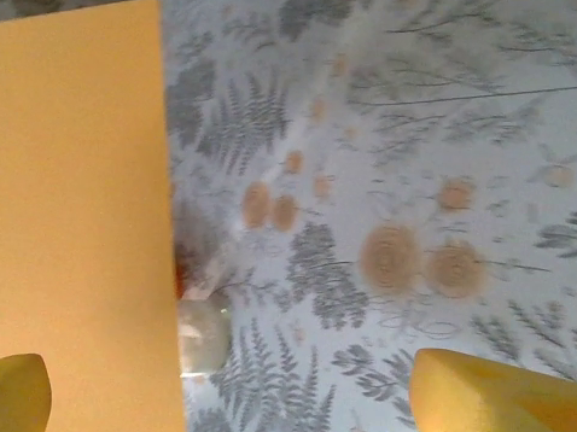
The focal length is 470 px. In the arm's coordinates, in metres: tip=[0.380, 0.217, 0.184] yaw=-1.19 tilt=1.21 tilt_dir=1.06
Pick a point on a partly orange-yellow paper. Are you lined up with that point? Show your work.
Partly orange-yellow paper: at (18, 142)
Where the gripper would land, going straight down: right of the image
Gap right in the image ≈ -0.040 m
Gap up in the image ≈ 0.059 m
Image right, in the arm's axes = (cos(yaw), sin(yaw)) = (cos(-1.19), sin(-1.19)) = (0.372, -0.928)
Image up, in the arm's axes = (-sin(yaw), cos(yaw)) = (0.928, 0.372)
Move = gap right × image right + gap up × image up = -0.040 × (0.372, -0.928) + 0.059 × (0.928, 0.372) = (0.040, 0.059) m
Goal = tip + move = (0.380, 0.217) + (0.040, 0.059) = (0.420, 0.276) m
Distance to move = √(0.040² + 0.059²) = 0.071 m
Lined up (within 0.02 m)? 0.071 ≥ 0.02, so no
